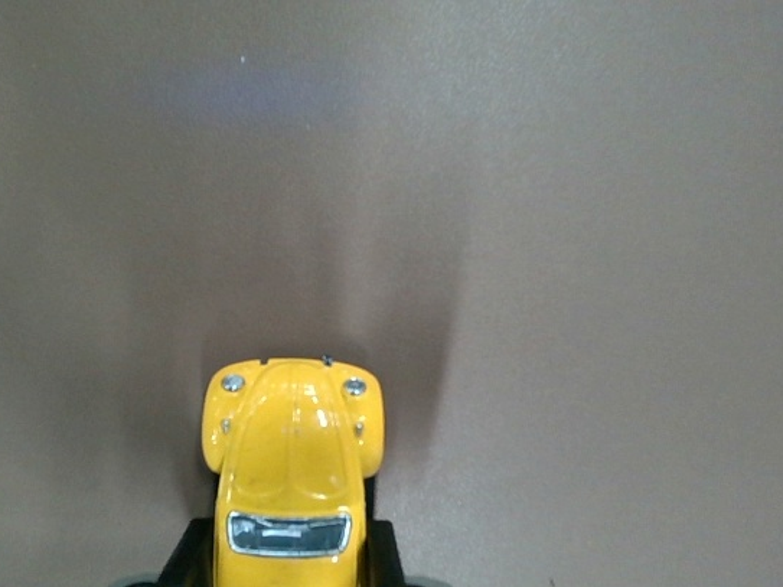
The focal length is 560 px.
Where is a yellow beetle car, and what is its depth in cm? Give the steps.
Pixel: (293, 426)
Endpoints: (215, 524), (365, 524)
Size in pixels = 365 - 215 = 150 px
Real size ~ 3.7 cm
Distance = focal length * real size / size in pixels = 560 * 3.7 / 150 = 13.8 cm
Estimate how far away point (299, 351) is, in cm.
15.5
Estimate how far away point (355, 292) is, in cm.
15.3
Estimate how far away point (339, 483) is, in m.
0.137
